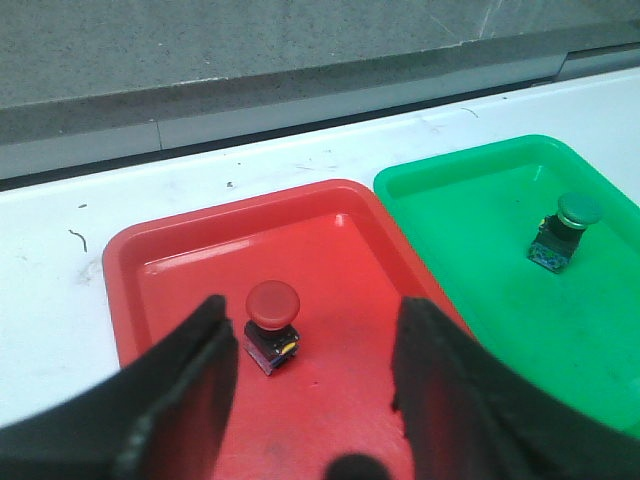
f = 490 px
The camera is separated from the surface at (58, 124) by 476 millimetres.
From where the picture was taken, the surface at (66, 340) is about 398 millimetres away.
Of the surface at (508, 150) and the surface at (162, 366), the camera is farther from the surface at (508, 150).
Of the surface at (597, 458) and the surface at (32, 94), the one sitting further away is the surface at (32, 94).
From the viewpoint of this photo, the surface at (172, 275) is 447 millimetres away.
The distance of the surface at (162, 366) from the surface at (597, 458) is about 65 millimetres.
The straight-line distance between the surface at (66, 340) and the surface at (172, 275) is 97 millimetres.
